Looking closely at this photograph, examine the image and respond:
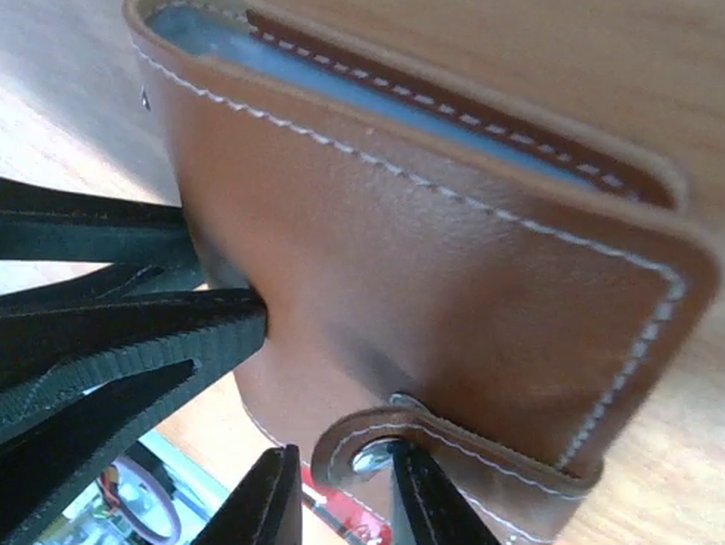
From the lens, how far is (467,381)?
83 millimetres

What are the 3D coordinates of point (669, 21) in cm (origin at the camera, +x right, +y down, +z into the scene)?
(2.7, -2.2, 5.1)

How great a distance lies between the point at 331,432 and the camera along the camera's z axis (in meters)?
0.10

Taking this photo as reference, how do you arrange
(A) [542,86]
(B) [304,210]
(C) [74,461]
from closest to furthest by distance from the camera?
(A) [542,86] < (B) [304,210] < (C) [74,461]

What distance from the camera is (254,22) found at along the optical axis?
0.08 meters

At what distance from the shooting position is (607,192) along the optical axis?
0.205 ft

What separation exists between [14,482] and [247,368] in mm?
51

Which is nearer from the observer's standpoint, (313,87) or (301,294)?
(313,87)

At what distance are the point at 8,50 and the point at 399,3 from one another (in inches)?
4.42

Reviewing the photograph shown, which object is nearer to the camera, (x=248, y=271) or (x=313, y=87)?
(x=313, y=87)

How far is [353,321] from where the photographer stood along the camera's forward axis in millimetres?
92

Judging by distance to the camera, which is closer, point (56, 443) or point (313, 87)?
point (313, 87)

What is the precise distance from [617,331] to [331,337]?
4.9cm

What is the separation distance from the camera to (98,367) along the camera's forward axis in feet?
0.28

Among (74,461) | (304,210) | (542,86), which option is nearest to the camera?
(542,86)

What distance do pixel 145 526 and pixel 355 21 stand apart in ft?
1.40

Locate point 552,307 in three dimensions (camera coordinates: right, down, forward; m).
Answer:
(0.021, 0.004, 0.066)

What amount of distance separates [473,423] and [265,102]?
0.06 m

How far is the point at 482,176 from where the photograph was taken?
6.2cm

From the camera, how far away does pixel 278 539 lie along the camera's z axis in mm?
75

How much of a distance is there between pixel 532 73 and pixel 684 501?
71 millimetres

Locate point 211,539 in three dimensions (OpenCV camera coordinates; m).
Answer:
(-0.017, 0.029, 0.063)

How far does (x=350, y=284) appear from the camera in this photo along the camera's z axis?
86 millimetres
